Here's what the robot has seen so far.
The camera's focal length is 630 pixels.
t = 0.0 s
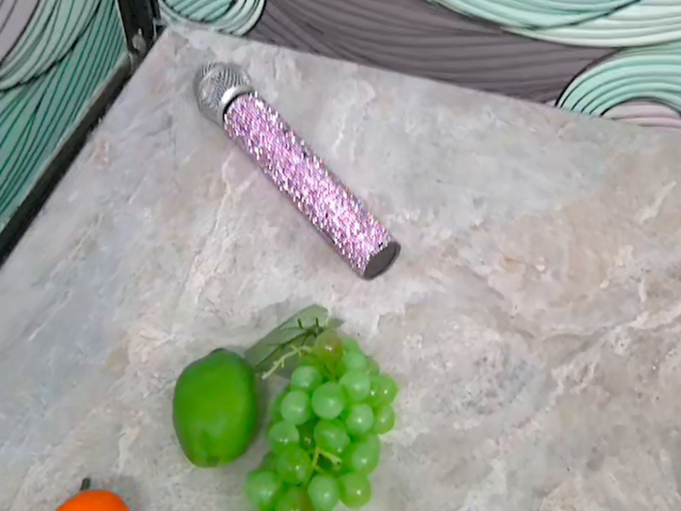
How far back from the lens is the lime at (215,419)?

36.5 cm

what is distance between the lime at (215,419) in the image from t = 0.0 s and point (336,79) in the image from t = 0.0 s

37.8 cm

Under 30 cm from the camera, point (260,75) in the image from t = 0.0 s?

No

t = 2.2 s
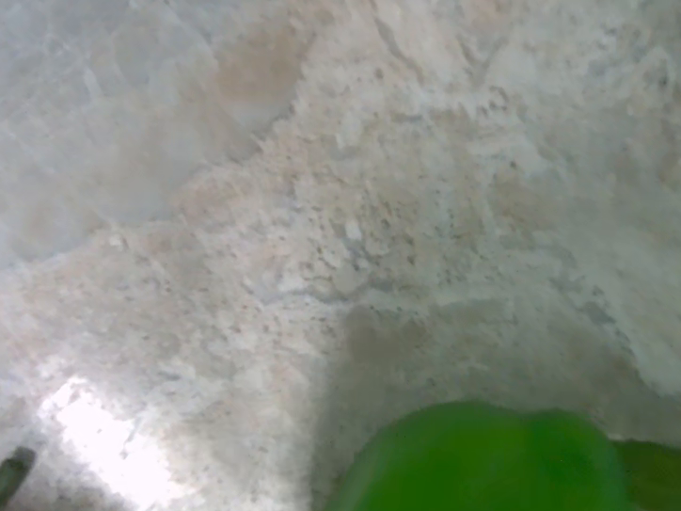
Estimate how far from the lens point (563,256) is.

10.7 cm

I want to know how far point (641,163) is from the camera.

10.4 cm

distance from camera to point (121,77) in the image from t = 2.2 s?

11.0 cm

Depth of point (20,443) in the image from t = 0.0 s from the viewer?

39.8 cm

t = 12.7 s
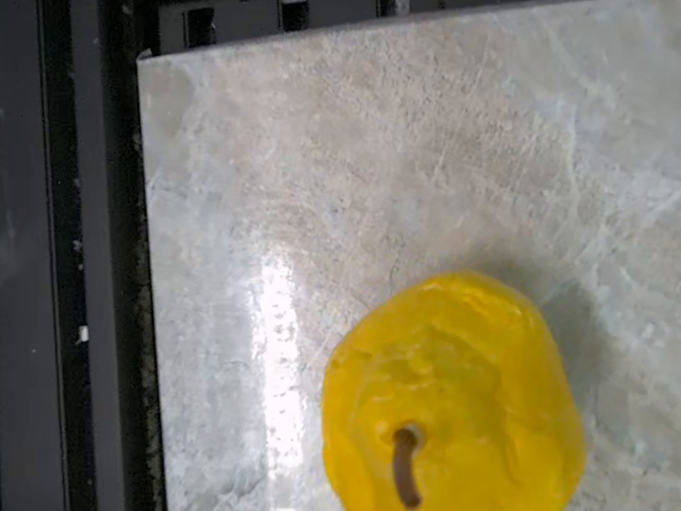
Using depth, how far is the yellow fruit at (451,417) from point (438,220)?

6.8 cm

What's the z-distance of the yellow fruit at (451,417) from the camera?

10.3 cm

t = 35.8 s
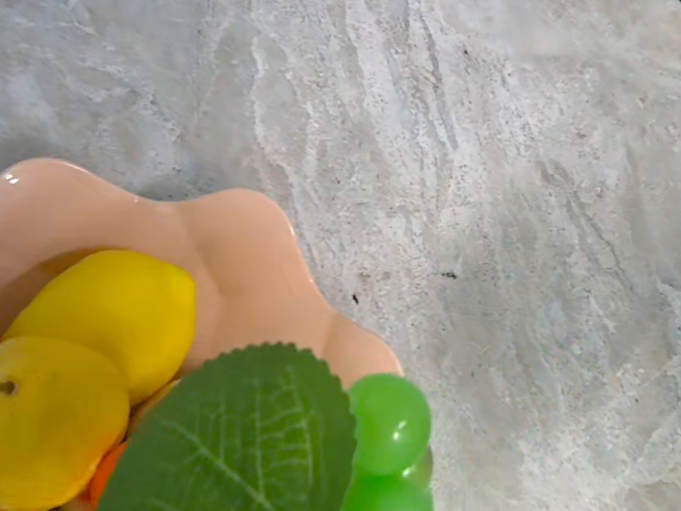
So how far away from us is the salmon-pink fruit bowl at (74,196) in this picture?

29.7 cm

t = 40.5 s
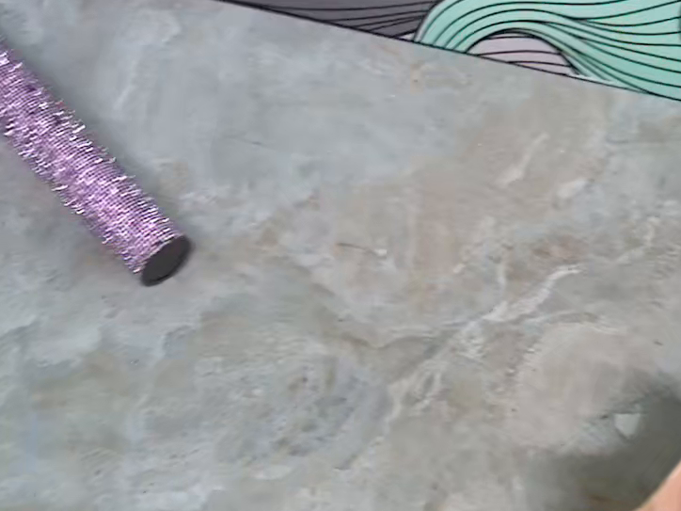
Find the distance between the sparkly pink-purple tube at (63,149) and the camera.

39.3 cm

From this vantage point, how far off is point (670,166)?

51.2 cm

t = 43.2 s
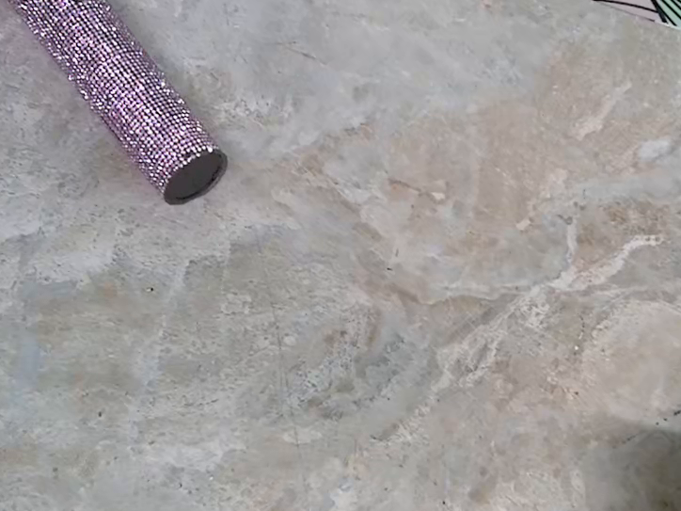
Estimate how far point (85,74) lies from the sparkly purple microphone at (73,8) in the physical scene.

3.3 cm

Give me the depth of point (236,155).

36.0 cm

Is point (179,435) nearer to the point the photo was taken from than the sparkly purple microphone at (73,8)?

Yes

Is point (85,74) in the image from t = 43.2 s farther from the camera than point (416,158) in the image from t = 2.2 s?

Yes

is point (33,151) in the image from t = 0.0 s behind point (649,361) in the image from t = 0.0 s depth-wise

Yes

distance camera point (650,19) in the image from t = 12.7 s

14.8 cm

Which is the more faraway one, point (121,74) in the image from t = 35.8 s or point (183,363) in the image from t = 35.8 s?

Point (121,74) in the image from t = 35.8 s

